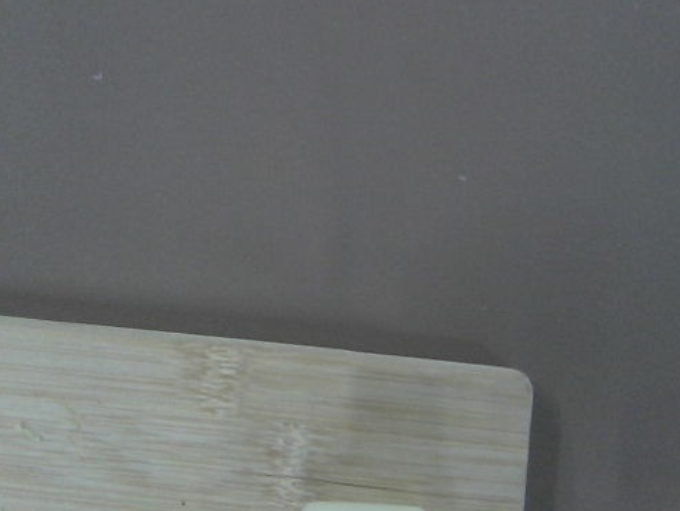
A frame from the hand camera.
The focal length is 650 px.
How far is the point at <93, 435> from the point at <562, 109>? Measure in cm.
16.5 cm
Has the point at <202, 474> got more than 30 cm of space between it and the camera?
No
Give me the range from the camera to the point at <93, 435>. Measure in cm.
17.5 cm
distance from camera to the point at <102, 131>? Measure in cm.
19.6 cm
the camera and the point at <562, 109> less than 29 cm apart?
Yes
